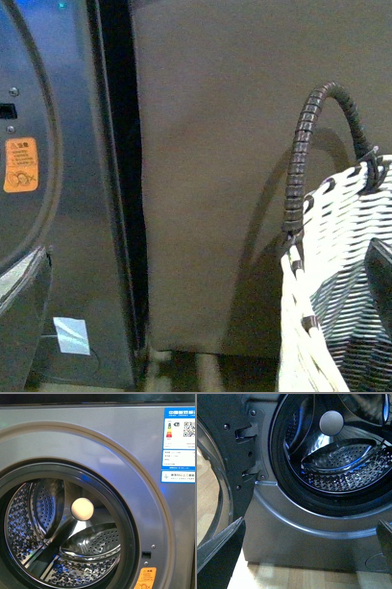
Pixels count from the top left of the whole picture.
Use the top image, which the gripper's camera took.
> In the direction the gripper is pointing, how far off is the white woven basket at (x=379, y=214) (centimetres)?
21.3
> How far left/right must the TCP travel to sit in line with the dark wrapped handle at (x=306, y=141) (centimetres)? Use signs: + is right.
+7.8
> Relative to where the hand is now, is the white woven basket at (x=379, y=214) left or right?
right
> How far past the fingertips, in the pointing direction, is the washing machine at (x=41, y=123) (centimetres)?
25.0
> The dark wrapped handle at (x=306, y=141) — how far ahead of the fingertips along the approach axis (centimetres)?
13.6
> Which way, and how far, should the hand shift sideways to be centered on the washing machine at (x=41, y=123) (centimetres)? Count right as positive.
-12.5
